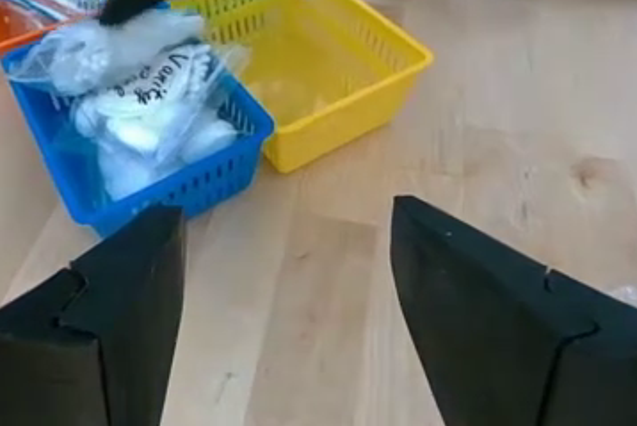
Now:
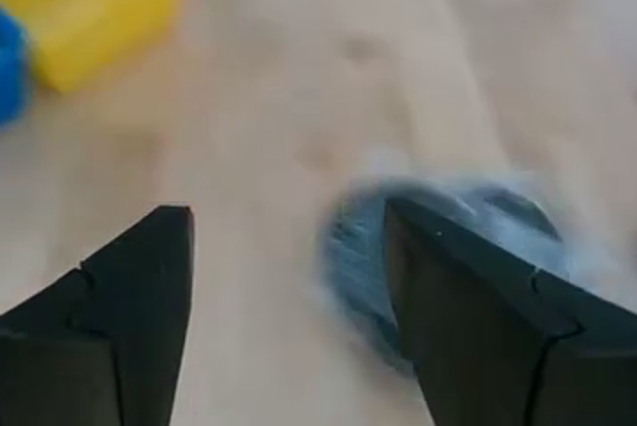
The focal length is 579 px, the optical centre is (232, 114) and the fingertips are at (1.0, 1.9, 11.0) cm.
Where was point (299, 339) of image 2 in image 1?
out of view
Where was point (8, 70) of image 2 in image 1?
[250, 152]
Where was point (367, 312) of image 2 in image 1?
out of view
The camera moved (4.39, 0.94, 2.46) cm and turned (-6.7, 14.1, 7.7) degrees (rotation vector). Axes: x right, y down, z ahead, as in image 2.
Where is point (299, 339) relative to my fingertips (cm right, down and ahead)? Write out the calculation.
In image 1: out of view, so can't triangulate
Depth ≈ 25.1 cm
Right of the camera = (x - centre x) · depth / focal length = (299 - 232) · 25.1 / 579 = 2.9 cm
Down from the camera = (y - centre y) · depth / focal length = (339 - 114) · 25.1 / 579 = 9.8 cm
Offset = (right, down, depth) - fingertips = (2.9, 9.8, 25.1) - (1.0, 1.9, 11.0) = (1.9, 7.9, 14.1) cm
Between the fingers? no
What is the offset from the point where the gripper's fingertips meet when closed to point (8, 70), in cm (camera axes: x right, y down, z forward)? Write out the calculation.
In image 1: (250, 152)
Lens distortion: small
With the camera's turn undone = (250, 152) rotated by (6.7, -14.1, -7.7) degrees = (106, 91)
Parallax in x = 106 - 8 = 98 px
Pixels from centre = 106 - 232 = -126 px
Depth = (focal length · move right - pixels from centre · move ahead) / parallax = (579 · 4.39 - (-126) · 2.46) / 98 = (2541.81 - (-309.96)) / 98 = 2851.77 / 98 = 29.1 cm
Right of the camera = (x - centre x) · depth / focal length = (8 - 232) · 29.1 / 579 = -11.3 cm
Down from the camera = (y - centre y) · depth / focal length = (70 - 114) · 29.1 / 579 = -2.2 cm
Offset = (right, down, depth) - fingertips = (-11.3, -2.2, 29.1) - (1.0, 1.9, 11.0) = (-12.3, -4.1, 18.1) cm
Between the fingers? no
